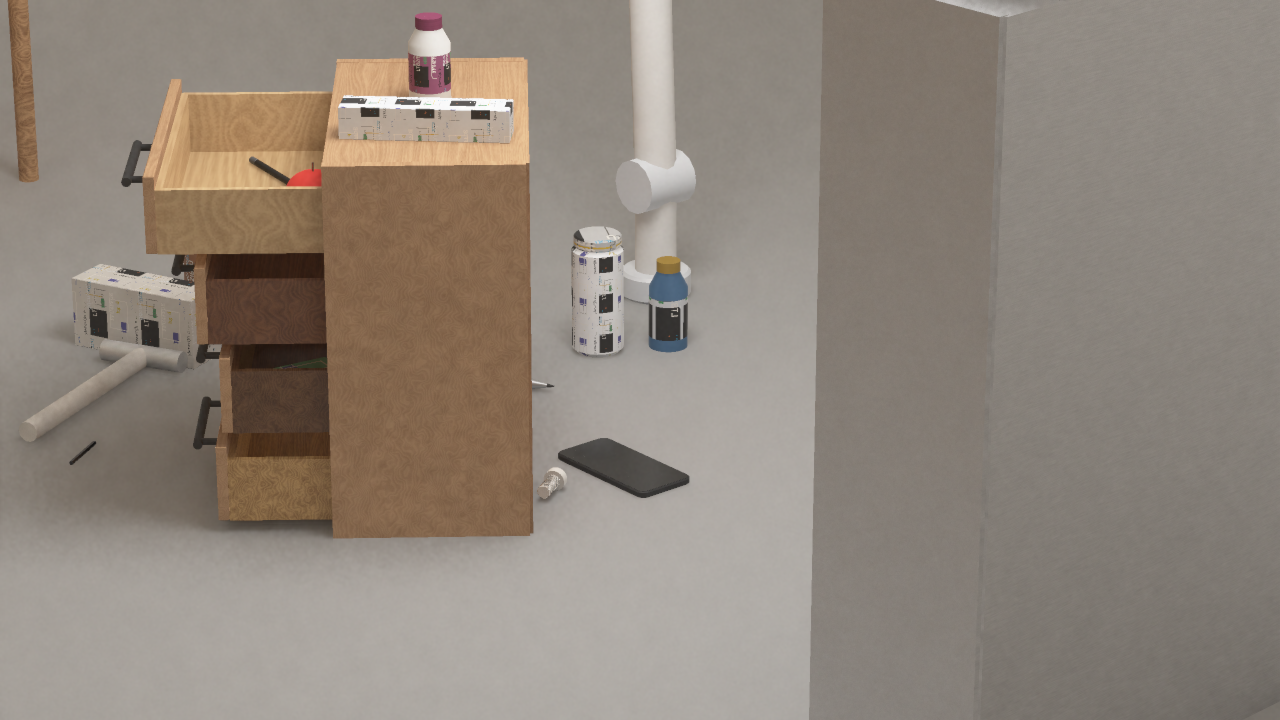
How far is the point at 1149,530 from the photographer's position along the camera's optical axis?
3420 mm

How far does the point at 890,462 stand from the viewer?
3305mm

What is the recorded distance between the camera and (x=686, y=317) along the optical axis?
14.960ft

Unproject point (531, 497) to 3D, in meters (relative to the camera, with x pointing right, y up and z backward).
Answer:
(-0.119, -0.151, -4.027)

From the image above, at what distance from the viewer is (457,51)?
5793mm

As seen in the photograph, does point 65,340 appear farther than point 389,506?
Yes

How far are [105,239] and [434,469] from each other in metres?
1.11

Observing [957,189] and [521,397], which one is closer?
[957,189]

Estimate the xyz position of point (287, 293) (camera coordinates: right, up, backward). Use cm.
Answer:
(-38.0, 7.2, -394.7)

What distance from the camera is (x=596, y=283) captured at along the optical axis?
450.2cm

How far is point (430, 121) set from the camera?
3946 mm

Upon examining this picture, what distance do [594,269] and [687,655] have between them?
85.5cm

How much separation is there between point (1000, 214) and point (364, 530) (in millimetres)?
1123

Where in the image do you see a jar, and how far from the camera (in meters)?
(597,292), 4.506 meters

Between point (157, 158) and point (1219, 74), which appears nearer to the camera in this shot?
point (1219, 74)

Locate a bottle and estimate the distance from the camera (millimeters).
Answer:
[429, 58], 4051 millimeters

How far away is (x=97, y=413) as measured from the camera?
4370 mm

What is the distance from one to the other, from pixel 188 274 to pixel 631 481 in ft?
2.53

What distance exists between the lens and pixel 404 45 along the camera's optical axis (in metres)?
5.82
